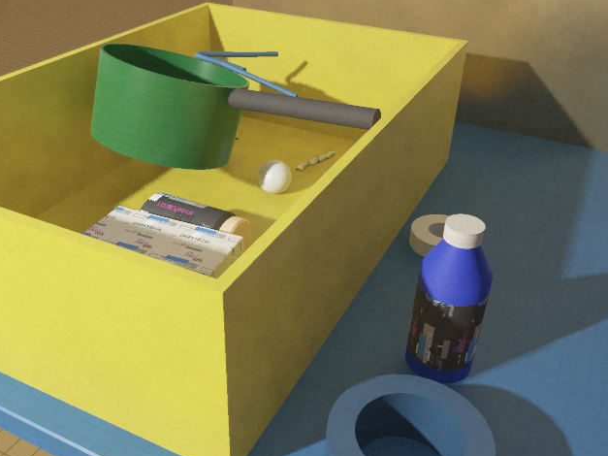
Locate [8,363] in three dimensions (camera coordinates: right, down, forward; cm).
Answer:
(-24.7, 11.3, 52.3)

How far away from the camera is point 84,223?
2.419 ft

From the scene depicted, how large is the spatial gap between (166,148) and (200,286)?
33.9cm

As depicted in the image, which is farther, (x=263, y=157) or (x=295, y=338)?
(x=263, y=157)

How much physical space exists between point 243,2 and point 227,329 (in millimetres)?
860

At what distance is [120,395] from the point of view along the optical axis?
46.8 centimetres

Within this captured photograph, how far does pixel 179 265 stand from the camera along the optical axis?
0.547m

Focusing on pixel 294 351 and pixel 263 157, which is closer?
pixel 294 351

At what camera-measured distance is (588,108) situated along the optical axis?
0.946 m

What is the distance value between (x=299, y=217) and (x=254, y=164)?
44.8 cm

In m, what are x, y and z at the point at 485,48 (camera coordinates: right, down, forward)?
(0.273, -0.271, 0.970)

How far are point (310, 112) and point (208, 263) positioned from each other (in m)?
0.198

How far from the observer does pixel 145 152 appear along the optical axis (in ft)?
2.223

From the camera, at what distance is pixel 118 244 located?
22.48 inches

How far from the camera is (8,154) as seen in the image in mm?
687

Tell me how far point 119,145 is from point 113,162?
0.180m

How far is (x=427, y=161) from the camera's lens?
2.598ft

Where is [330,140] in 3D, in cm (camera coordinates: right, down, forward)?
(3.9, -13.2, 95.9)

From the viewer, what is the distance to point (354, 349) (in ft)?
1.890

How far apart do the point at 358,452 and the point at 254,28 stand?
0.695 meters
